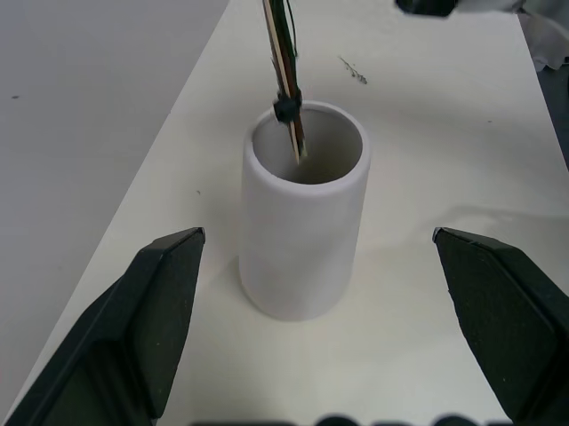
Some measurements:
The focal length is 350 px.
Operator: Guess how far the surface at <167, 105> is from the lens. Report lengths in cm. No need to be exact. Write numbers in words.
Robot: Thirty-seven centimetres
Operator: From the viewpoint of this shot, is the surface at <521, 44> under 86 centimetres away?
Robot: Yes
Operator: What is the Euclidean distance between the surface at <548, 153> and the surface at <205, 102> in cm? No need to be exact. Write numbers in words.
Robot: Thirty-five centimetres
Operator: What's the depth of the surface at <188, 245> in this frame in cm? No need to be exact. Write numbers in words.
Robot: Nine centimetres
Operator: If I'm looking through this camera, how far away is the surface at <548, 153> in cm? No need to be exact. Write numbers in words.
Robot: Thirty-four centimetres
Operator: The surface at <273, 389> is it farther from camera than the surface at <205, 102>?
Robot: No
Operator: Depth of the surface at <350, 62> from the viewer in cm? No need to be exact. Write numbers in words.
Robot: Forty-one centimetres
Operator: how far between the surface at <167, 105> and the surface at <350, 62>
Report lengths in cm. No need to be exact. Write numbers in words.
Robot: Twenty-two centimetres
